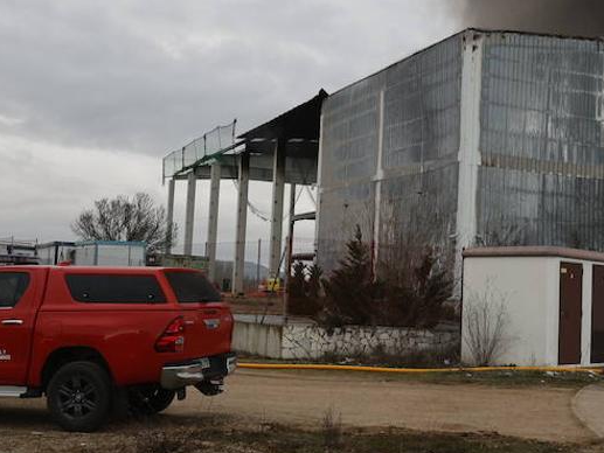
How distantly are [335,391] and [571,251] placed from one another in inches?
278

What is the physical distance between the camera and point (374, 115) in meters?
33.6

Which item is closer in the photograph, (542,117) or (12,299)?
(12,299)

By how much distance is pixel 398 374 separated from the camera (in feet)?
64.7

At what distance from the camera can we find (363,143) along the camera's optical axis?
34282mm

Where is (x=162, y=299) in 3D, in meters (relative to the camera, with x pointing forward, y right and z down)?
(11.35, -1.48, 0.78)

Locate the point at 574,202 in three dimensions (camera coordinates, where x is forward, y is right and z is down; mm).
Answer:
(29279, 7849, -679)

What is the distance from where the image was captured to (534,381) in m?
18.6

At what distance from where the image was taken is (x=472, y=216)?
1083 inches

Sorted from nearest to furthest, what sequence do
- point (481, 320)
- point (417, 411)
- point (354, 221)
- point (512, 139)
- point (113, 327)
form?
1. point (113, 327)
2. point (417, 411)
3. point (481, 320)
4. point (512, 139)
5. point (354, 221)

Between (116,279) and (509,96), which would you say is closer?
(116,279)

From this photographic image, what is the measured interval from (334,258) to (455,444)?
2366cm

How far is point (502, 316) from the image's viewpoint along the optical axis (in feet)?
68.0

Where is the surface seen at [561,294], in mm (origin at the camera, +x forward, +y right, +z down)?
(20358, 5172, 1368)

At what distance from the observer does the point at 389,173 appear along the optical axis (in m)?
32.1

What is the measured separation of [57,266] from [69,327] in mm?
885

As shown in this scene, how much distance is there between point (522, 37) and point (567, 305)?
1063cm

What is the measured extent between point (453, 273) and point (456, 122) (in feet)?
14.3

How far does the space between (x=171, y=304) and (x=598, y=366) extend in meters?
12.7

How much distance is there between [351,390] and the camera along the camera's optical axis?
647 inches

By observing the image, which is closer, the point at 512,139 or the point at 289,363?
the point at 289,363

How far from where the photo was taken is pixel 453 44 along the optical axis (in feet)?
94.1

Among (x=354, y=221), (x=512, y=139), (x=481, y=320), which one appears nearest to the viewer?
(x=481, y=320)
